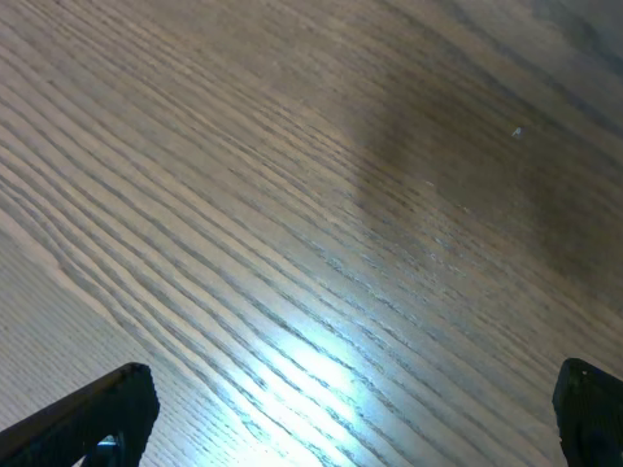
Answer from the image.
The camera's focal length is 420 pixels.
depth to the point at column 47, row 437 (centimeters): 7
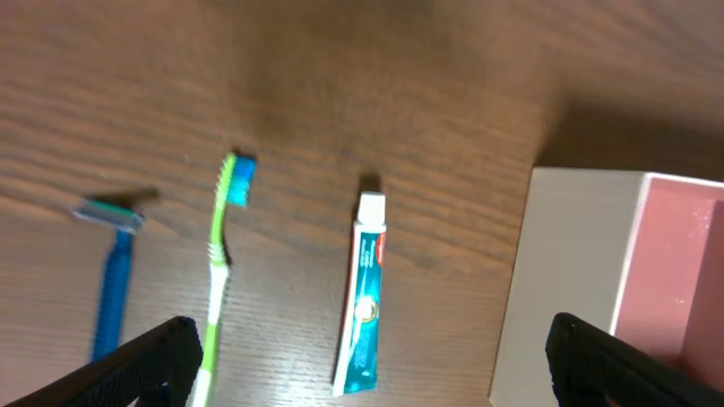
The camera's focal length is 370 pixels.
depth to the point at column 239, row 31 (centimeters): 22
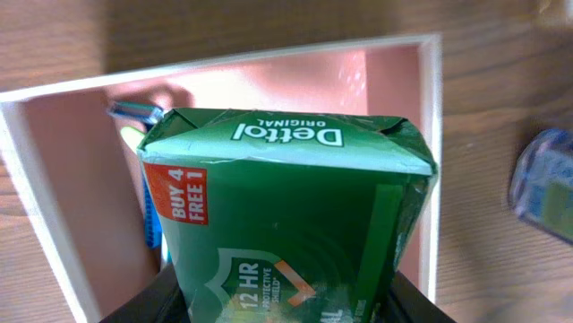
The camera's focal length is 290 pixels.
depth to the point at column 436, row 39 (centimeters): 21
